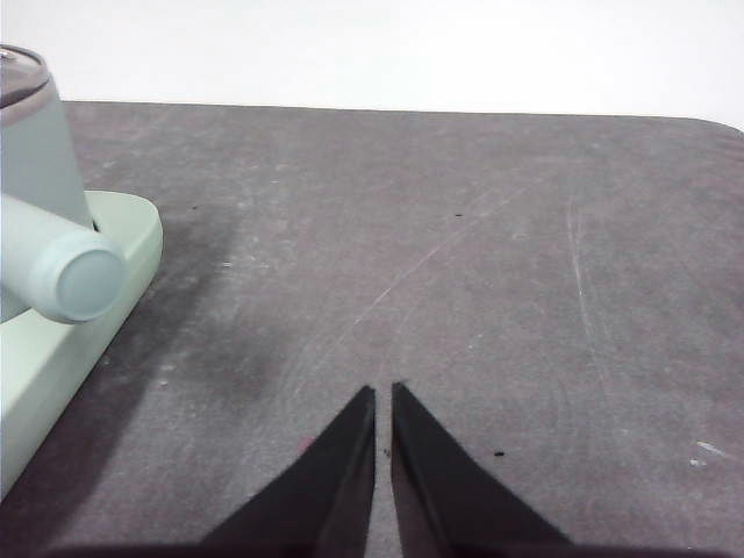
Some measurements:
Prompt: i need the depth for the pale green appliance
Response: 163 millimeters.

